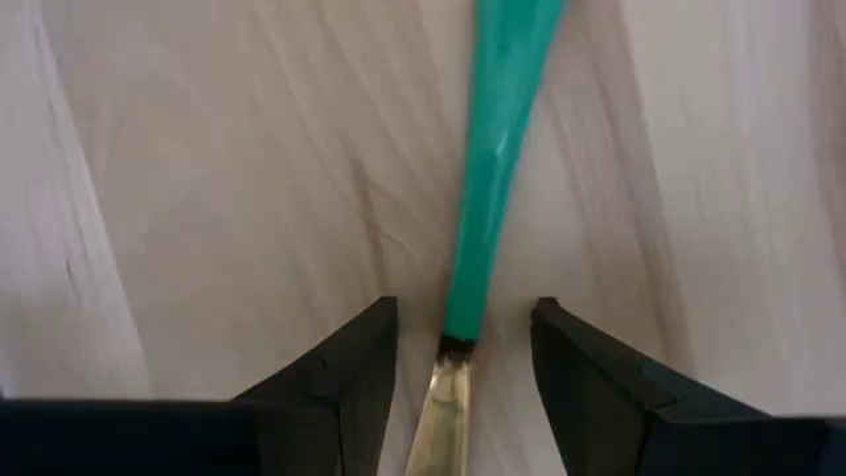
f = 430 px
> Across and up/down, how far is the teal handle located at (x=516, y=21) from where the TCP is pointing? (in cm)
right by 0.8, then up by 6.7
